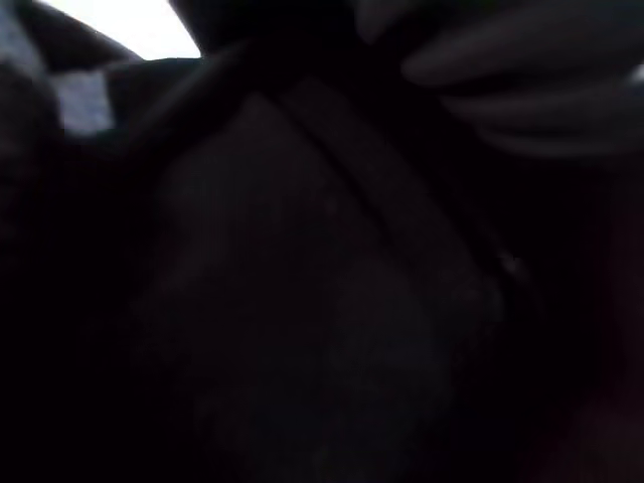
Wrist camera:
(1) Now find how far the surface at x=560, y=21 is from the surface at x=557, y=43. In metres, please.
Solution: 0.005 m
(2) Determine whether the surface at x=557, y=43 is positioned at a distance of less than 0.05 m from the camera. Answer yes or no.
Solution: no
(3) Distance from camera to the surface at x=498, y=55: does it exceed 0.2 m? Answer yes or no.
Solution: no
